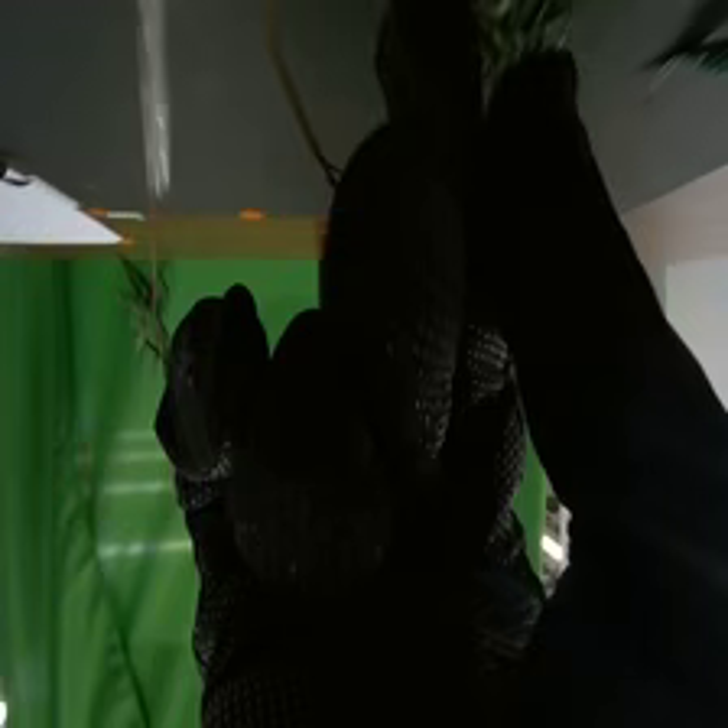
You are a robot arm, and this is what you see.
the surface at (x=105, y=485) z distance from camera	119.9 centimeters
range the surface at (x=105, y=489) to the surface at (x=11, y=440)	26.9 centimeters
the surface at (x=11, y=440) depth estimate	113.0 centimeters
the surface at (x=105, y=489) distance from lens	119.9 centimeters
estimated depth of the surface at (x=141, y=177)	22.6 centimeters
